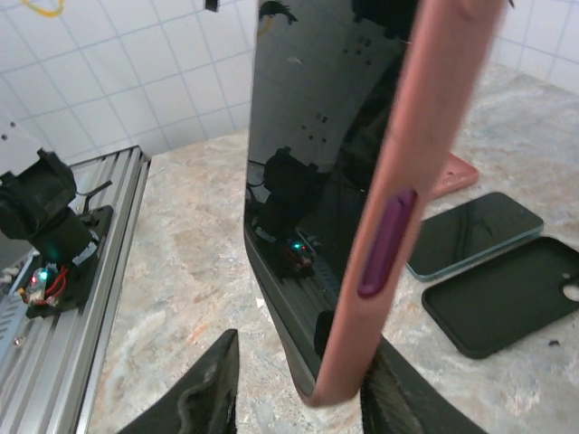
Input: Is the separation between the pink phone case near (453, 29) and the tool tip below 4 centimetres?
Output: no
Input: Which way to the salmon phone case near (459, 175) from the tool tip, left or right?
Output: right
Input: How far does the hand have to reach forward to get level with the salmon phone case near (459, 175)?
Output: 35.0 centimetres
